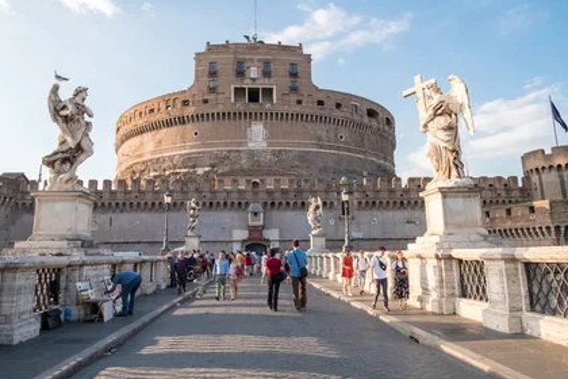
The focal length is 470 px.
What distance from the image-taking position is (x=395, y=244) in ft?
138

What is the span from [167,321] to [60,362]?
4049mm

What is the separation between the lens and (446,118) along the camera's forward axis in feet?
29.8

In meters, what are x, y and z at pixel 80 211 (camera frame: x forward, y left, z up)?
(8.59, 3.78, -0.41)

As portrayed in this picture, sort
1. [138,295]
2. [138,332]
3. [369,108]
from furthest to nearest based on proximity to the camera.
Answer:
[369,108], [138,295], [138,332]

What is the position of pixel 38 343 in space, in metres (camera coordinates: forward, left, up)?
(6.13, 3.21, -2.00)

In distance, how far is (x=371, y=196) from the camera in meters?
42.1

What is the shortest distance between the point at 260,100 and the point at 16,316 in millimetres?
50371

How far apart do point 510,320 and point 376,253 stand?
4648 millimetres

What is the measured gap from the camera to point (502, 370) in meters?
4.67

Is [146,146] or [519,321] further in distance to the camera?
[146,146]

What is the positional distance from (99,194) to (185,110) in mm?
16555

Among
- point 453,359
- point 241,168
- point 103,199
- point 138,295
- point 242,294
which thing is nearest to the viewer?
point 453,359

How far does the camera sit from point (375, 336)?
7237mm

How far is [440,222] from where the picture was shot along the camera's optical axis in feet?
28.8

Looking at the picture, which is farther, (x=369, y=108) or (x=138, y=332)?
(x=369, y=108)

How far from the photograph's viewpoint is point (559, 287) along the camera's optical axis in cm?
574

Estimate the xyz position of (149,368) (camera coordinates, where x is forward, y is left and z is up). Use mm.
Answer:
(5257, 1490, -1969)

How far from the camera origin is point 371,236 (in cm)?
4175

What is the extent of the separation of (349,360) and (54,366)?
322 cm

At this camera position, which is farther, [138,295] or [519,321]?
[138,295]

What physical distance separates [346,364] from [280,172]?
44881mm

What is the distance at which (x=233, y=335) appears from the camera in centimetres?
739
